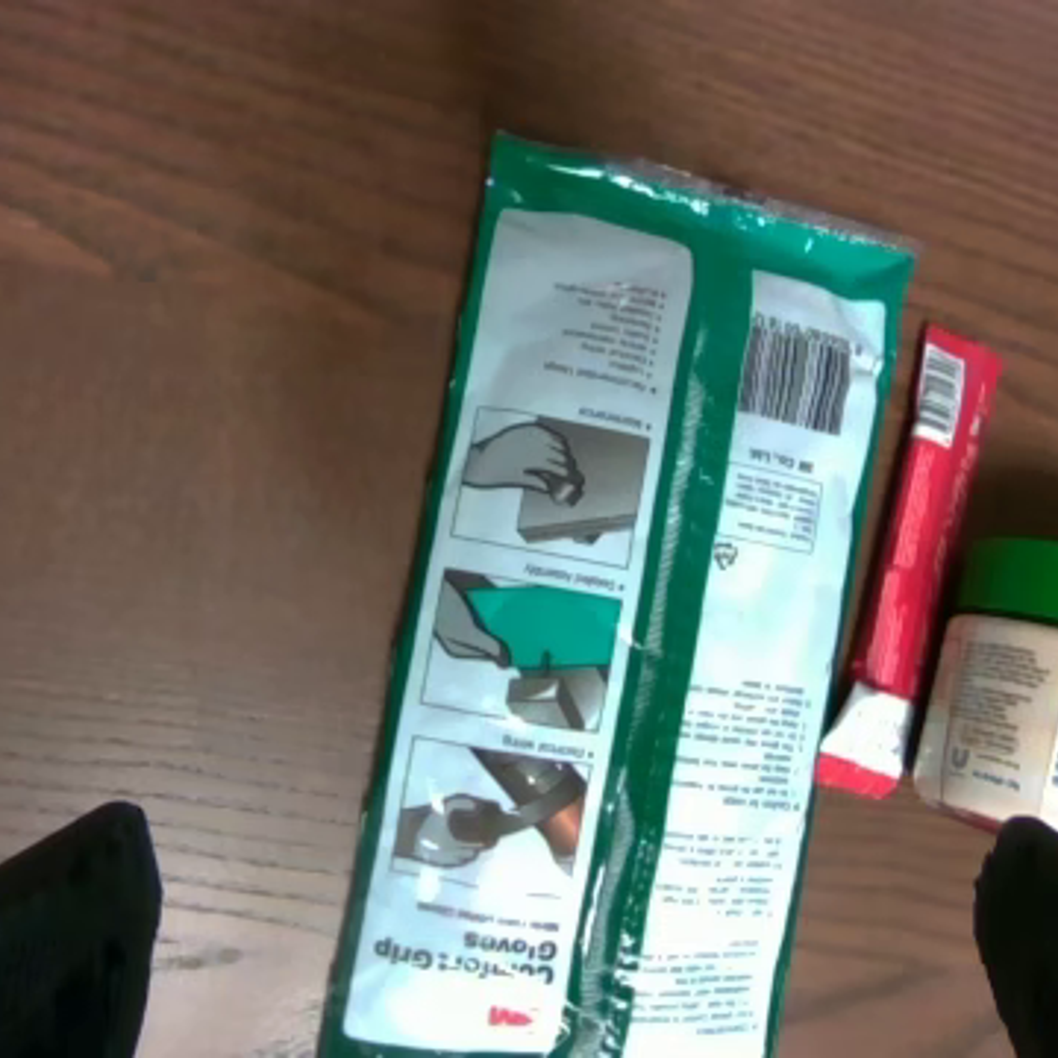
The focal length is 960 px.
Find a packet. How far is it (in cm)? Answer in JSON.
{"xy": [568, 912], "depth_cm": 26.9}
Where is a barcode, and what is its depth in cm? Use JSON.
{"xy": [797, 357], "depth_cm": 29.4}
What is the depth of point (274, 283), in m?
0.271
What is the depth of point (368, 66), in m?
0.279
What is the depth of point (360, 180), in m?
0.277
